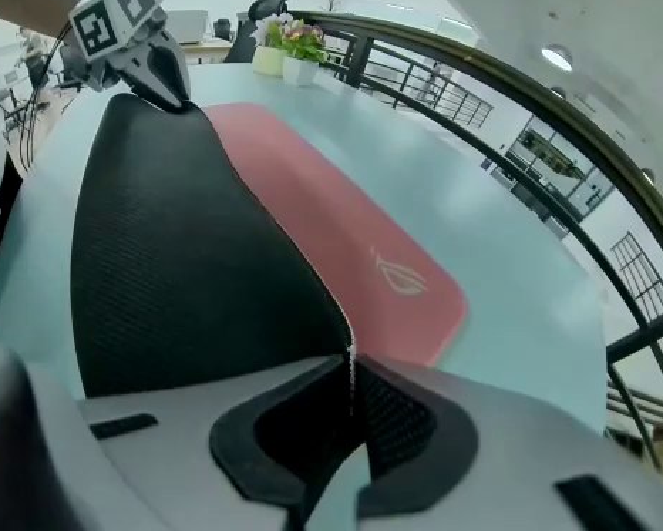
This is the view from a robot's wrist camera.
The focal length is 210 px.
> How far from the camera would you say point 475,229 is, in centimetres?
Point 475,229 sits about 24.5 centimetres away.
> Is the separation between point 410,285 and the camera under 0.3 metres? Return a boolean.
true
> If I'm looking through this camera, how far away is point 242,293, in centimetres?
Roughly 13.1 centimetres from the viewpoint.
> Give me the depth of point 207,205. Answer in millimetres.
Point 207,205 sits about 153 millimetres away.
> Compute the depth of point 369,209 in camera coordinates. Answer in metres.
0.204 metres.
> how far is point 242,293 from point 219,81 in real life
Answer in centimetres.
Best guess: 54.5 centimetres.
